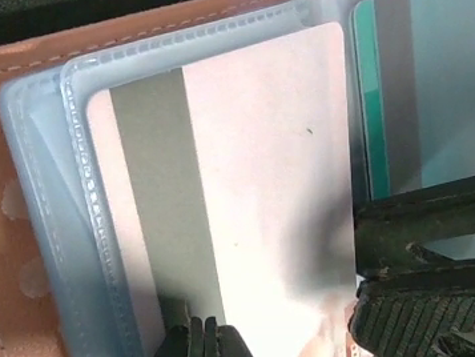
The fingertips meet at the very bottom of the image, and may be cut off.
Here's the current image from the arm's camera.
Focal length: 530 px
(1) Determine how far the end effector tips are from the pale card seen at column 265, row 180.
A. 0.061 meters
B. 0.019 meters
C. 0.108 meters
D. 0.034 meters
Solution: D
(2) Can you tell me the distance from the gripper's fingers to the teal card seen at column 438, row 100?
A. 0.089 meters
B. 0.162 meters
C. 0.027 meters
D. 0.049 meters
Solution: A
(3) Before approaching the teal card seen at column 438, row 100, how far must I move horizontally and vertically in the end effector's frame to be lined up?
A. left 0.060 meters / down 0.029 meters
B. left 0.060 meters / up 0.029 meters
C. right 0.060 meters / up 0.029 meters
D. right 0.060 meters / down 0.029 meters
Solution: C
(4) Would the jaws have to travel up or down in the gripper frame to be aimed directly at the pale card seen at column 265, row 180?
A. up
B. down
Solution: A
